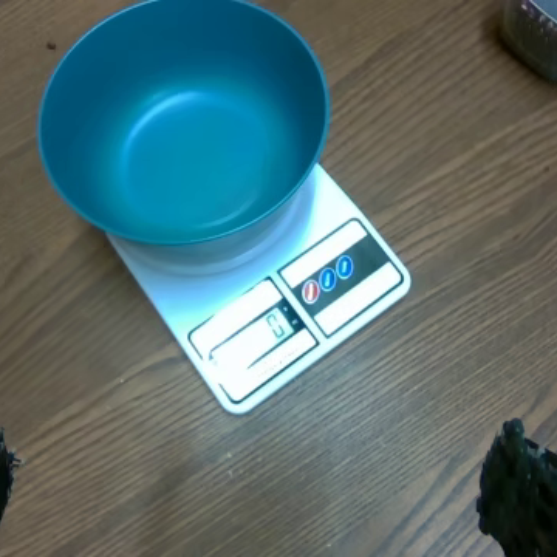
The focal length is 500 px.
What is the projected distance from the fingertips to the blue bowl at 184,109 along the approach direction in metres?
About 0.302 metres
What is the projected distance from the fingertips to the white scale at 263,302 along the approach direction in metres?
About 0.221 metres
Where does the white scale at 263,302 sit laterally compared with the fingertips in metres?
0.007 metres to the right
